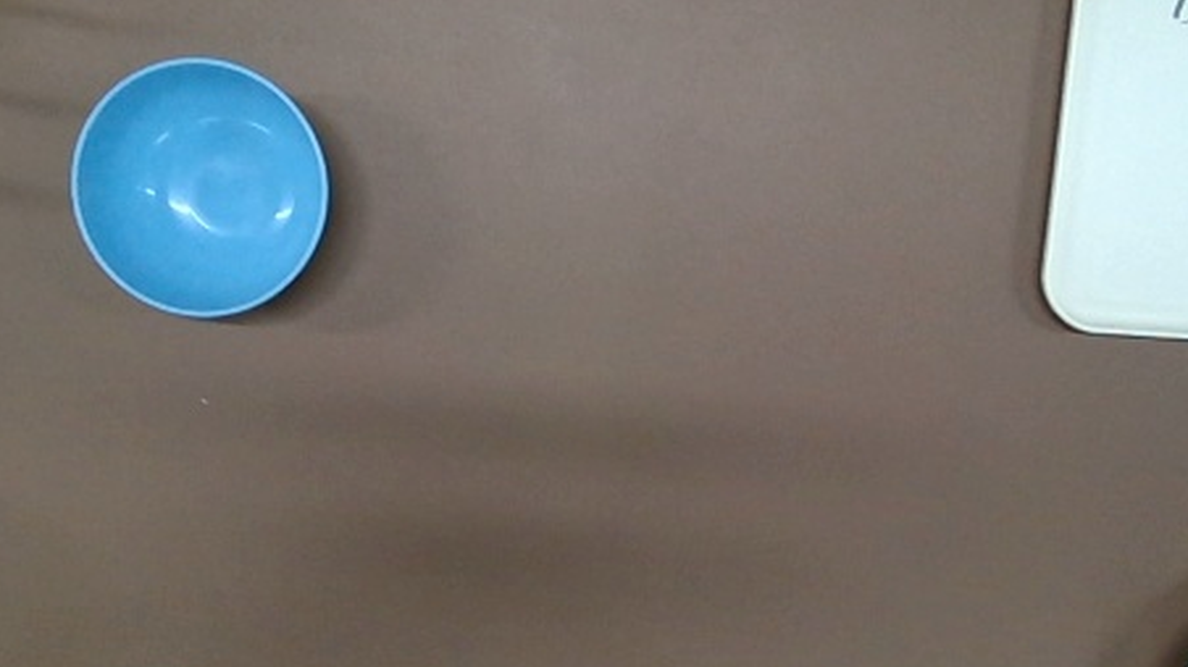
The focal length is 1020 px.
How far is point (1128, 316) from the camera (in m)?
0.58
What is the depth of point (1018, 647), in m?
0.61
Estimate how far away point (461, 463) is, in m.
0.60
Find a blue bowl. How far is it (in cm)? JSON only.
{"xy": [195, 166], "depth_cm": 56.5}
